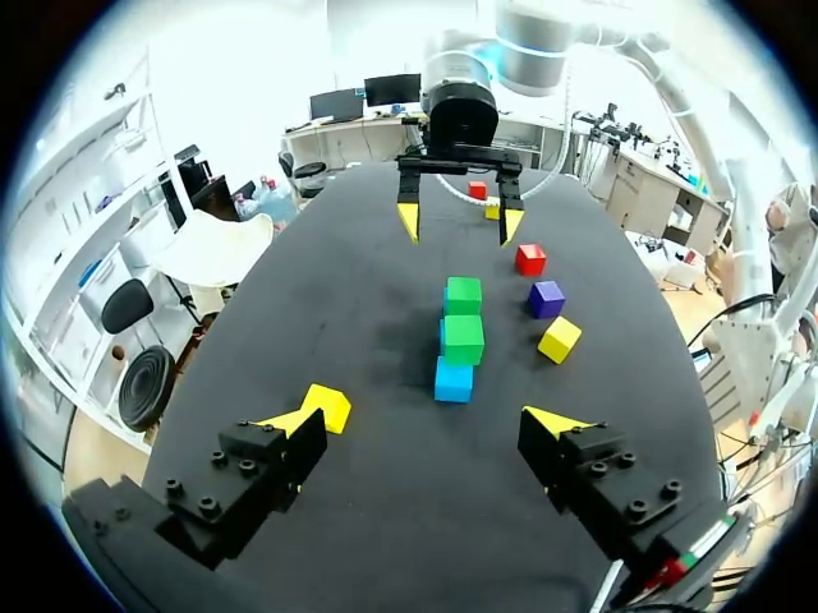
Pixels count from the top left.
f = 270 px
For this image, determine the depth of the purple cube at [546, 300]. The camera is 27.1 cm from the purple cube at [546, 300].
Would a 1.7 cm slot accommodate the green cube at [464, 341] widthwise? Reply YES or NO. NO
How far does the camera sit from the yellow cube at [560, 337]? 23.7 cm, roughly.
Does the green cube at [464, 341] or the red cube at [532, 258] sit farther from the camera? the red cube
